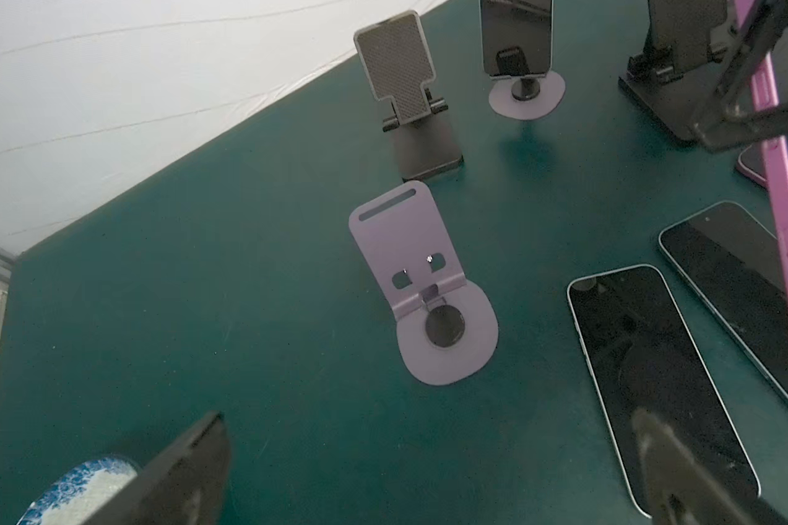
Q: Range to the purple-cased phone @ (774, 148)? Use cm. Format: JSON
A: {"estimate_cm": 14.5}
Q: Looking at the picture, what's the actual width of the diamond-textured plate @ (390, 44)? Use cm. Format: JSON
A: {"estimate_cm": 6.6}
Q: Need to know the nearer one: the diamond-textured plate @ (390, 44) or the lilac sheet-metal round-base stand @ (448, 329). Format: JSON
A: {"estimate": "lilac sheet-metal round-base stand"}
